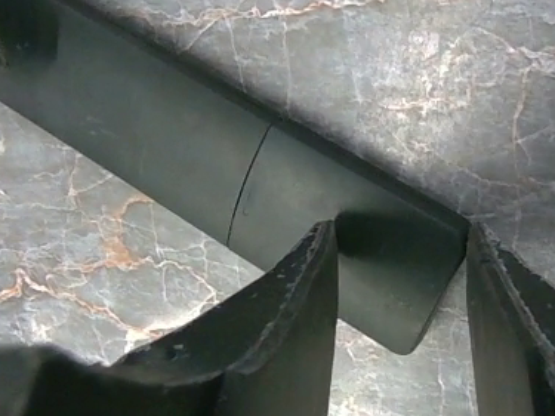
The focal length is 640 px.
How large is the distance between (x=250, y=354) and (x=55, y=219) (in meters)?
0.160

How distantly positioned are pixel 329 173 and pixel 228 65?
42 millimetres

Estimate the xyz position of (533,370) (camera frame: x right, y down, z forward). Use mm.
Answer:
(27, 17, 65)

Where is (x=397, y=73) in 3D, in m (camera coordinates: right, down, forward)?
(0.029, -0.032, 0.149)

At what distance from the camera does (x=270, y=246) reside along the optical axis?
0.171 metres

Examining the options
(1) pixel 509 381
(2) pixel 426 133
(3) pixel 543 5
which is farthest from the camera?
(2) pixel 426 133

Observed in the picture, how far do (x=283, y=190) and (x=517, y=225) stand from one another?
0.191 feet

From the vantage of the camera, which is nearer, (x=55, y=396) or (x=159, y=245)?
(x=55, y=396)

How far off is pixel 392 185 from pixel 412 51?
1.28 inches

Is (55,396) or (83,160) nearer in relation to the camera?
(55,396)

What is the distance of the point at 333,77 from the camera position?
0.158 metres

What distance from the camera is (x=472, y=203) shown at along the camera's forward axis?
148 mm

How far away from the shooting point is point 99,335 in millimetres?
228

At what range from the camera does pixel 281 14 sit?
160 mm

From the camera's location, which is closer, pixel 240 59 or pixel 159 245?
pixel 240 59

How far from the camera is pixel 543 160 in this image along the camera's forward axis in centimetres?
13.6

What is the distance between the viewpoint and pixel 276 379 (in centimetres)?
7.8

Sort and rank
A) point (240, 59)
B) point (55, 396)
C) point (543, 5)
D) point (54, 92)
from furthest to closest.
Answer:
point (54, 92) > point (240, 59) > point (543, 5) > point (55, 396)

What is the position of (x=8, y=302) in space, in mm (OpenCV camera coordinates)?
(-90, 32, 247)

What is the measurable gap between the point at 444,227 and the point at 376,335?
0.118ft

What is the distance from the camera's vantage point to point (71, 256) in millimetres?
224

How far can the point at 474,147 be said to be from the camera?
14.4 cm
